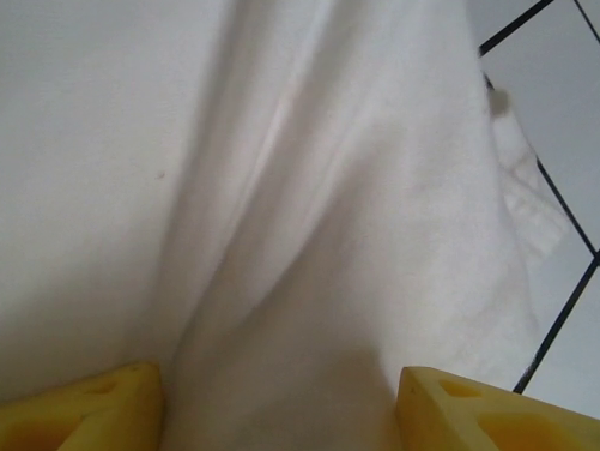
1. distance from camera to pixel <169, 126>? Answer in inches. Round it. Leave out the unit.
5
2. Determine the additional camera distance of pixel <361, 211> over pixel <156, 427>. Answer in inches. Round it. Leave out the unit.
2
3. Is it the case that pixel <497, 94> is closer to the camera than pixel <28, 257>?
Nope.
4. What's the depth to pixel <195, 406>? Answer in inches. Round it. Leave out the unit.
4
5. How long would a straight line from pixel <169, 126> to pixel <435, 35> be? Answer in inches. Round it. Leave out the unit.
4
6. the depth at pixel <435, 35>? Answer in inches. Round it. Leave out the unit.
7
